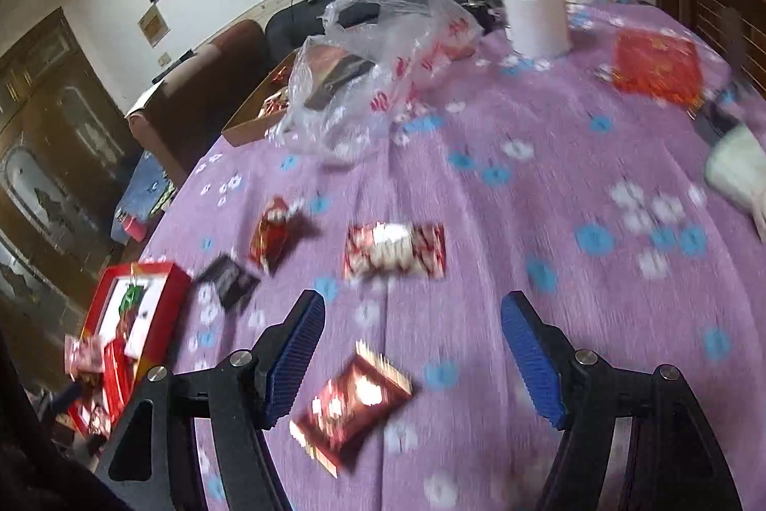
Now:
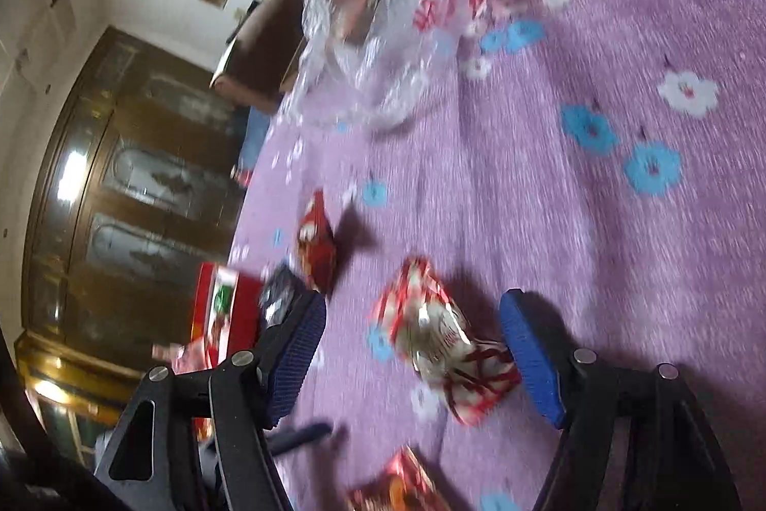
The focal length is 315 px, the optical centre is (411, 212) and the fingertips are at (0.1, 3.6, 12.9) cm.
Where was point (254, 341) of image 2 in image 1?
[175, 327]
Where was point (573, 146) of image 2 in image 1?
[454, 170]
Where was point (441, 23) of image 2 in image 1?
[387, 108]
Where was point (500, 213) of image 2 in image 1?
[412, 204]
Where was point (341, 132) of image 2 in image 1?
[289, 169]
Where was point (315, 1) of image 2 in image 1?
[302, 70]
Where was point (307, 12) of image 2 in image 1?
[294, 75]
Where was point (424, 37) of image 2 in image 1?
[374, 114]
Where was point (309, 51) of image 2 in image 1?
[292, 104]
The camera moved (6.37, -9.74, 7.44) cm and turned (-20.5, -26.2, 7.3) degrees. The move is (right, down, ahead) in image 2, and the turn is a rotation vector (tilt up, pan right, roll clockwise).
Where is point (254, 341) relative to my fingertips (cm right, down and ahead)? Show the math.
In image 1: (175, 327)
Lens distortion: too large to triangulate
Estimated depth ≈ 27.7 cm
Right of the camera ≈ -16.3 cm
Down from the camera ≈ 13.3 cm
From the fingertips = (right, down, depth) - fingertips = (-16.3, 13.3, 27.7) - (0.1, 3.6, 12.9) = (-16.4, 9.7, 14.8) cm
Is that point where the fingertips would close? no
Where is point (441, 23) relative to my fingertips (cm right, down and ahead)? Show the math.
In image 1: (387, 108)
Lens distortion: too large to triangulate
Estimated depth ≈ 16.2 cm
Right of the camera ≈ 1.8 cm
Down from the camera ≈ -11.2 cm
From the fingertips = (right, down, depth) - fingertips = (1.8, -11.2, 16.2) - (0.1, 3.6, 12.9) = (1.7, -14.8, 3.3) cm
Is that point where the fingertips would close? no
